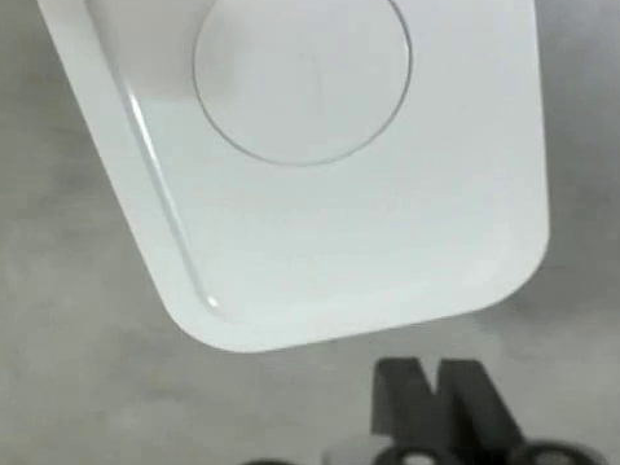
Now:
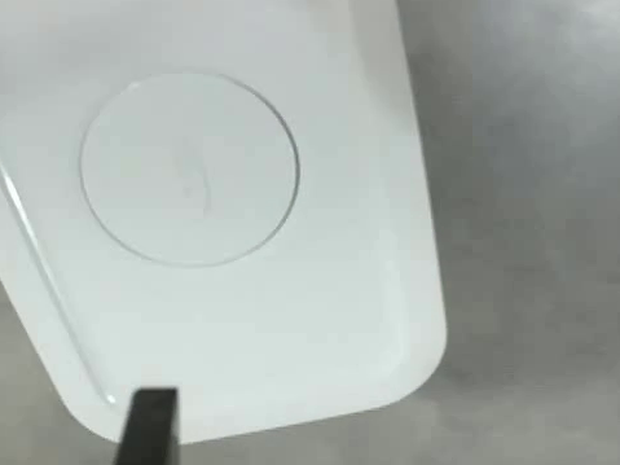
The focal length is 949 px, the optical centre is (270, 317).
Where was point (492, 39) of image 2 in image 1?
out of view
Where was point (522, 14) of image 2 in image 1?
out of view
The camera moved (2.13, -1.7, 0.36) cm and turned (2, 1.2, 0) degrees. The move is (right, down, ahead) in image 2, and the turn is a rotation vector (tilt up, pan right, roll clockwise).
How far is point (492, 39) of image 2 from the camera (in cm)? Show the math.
Same point in image 1: out of view, so can't triangulate
Depth by eye ~ 36.3 cm
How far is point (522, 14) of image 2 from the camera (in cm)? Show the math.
Same point in image 1: out of view, so can't triangulate
Depth by eye ~ 35.7 cm
